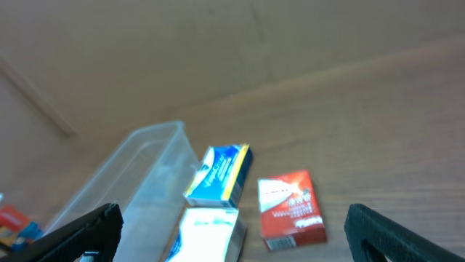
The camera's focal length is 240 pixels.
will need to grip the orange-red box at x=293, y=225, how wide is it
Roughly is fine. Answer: 7 centimetres
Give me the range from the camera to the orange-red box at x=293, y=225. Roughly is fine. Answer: 26 centimetres
